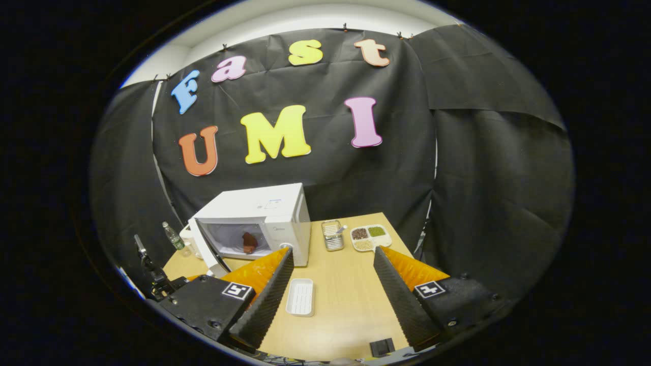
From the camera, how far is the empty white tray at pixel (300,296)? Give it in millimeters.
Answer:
385 mm
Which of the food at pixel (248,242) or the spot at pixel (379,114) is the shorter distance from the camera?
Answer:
The food at pixel (248,242)
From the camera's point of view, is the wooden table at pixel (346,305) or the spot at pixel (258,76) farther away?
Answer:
The spot at pixel (258,76)
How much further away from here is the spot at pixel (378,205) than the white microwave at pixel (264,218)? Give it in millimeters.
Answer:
492 mm
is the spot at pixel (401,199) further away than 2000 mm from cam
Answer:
No
